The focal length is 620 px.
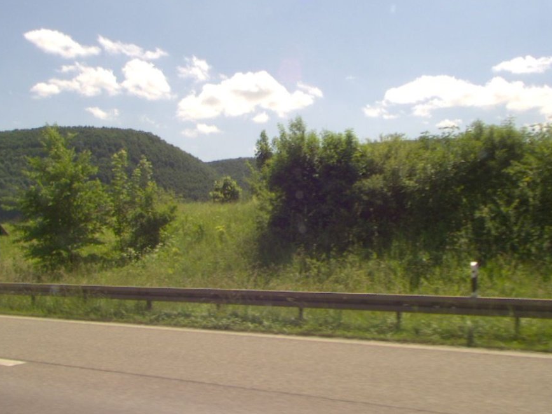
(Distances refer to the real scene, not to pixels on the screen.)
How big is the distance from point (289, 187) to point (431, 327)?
8976 mm

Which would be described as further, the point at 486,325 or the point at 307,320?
the point at 307,320

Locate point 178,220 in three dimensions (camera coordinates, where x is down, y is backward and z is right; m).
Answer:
(0.50, -23.55, -3.71)

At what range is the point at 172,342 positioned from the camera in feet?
35.3

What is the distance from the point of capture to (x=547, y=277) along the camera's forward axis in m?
14.0

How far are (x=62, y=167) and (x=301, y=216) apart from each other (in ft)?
30.7

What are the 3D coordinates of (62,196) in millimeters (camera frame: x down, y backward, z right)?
(-362, -23033, -8006)

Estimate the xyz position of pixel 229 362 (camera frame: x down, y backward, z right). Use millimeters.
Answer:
(2116, -8714, -668)

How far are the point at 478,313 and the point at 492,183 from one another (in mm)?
6581

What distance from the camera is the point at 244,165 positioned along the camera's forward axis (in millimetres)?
34680

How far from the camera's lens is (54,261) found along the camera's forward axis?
2470cm

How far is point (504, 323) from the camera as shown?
34.6 ft

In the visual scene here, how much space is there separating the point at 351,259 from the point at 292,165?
4.17 meters

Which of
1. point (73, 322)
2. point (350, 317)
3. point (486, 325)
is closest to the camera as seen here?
point (486, 325)

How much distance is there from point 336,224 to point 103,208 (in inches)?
410

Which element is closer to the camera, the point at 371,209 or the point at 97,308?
the point at 97,308

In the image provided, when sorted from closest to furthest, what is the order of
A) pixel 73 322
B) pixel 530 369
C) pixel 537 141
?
1. pixel 530 369
2. pixel 73 322
3. pixel 537 141

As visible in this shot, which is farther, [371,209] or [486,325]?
[371,209]

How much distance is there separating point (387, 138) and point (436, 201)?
3181 mm

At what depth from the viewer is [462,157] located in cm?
1698

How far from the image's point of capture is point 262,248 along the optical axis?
737 inches

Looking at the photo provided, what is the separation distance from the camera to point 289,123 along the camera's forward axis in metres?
19.3

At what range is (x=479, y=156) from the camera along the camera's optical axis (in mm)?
16522
